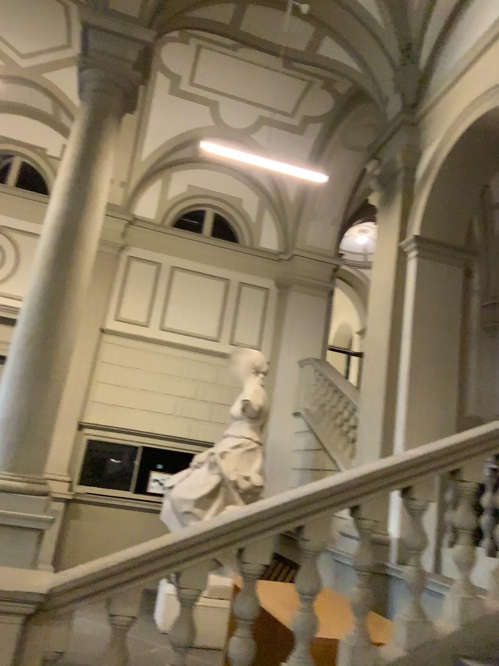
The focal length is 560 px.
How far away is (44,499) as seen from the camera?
4.48 m

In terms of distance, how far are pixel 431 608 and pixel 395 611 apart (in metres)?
0.17

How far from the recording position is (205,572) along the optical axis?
2.44 m

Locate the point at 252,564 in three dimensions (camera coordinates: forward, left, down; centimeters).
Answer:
(251, -1, 105)

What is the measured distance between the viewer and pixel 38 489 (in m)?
4.48

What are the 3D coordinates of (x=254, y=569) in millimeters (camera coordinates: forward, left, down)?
(2531, -19, 1086)

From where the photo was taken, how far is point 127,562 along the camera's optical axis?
7.58 ft

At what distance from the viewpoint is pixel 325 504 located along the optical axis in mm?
2684

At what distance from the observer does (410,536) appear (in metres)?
2.76

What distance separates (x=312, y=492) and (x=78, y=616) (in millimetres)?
1121

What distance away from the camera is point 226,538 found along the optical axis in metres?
2.45

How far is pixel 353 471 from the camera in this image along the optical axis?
269 cm

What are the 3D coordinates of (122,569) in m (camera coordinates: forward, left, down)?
(2.30, 0.53, 0.99)

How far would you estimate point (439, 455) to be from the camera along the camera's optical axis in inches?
110
